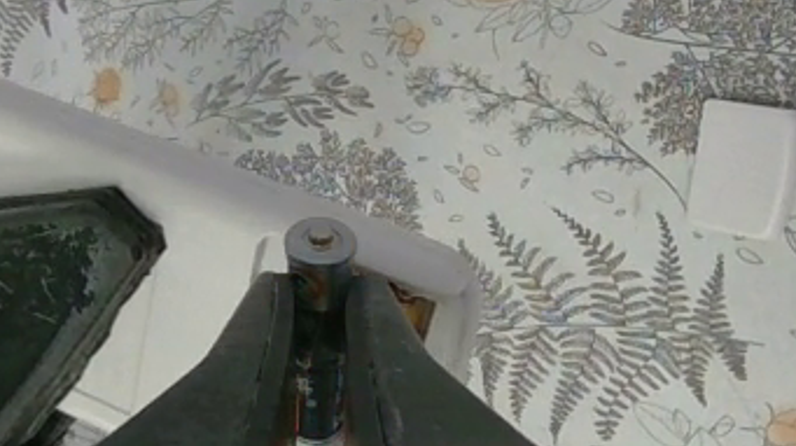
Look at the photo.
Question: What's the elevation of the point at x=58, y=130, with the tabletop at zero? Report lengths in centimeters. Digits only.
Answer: 28.6

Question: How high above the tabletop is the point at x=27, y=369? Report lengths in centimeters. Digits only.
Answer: 29.3

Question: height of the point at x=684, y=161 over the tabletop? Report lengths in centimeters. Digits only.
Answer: 0.0

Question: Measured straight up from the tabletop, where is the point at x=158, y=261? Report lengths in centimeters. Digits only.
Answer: 28.0

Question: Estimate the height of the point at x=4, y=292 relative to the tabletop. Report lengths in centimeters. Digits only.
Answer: 29.5

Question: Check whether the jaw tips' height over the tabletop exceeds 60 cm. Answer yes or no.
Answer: no

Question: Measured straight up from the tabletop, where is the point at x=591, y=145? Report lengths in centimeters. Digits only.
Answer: 0.0

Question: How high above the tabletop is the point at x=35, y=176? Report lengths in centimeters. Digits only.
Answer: 28.7

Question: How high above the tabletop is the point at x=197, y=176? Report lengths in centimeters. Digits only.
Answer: 27.8

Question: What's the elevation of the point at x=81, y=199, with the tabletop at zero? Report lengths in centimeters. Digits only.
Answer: 29.0

